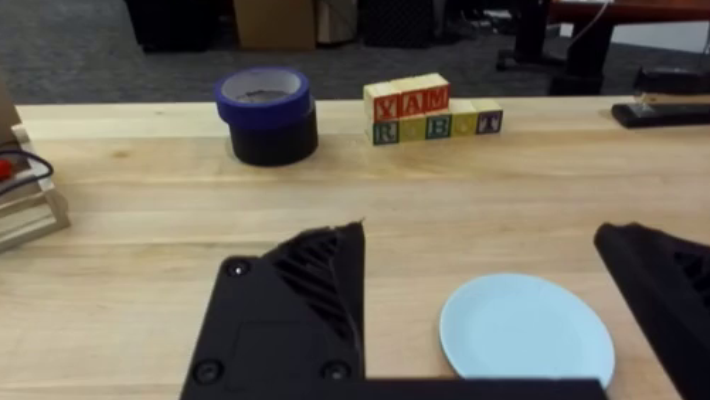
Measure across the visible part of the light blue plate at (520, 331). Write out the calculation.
True size ≈ 11.4 cm
Edge pixels: (439, 322), (608, 333)
Size in the image = √((608 − 439)² + (333 − 322)²) = 169 px
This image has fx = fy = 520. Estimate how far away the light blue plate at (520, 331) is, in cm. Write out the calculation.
Depth = focal length × true size ÷ size in the image = 520 × 11.4 ÷ 169 = 35.1 cm
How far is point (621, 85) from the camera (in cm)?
262.0
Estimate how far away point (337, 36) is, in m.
3.170
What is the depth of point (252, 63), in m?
2.981
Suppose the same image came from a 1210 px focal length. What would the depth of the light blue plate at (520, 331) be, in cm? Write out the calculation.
Depth = focal length × true size ÷ size in the image = 1210 × 11.4 ÷ 169 = 81.6 cm
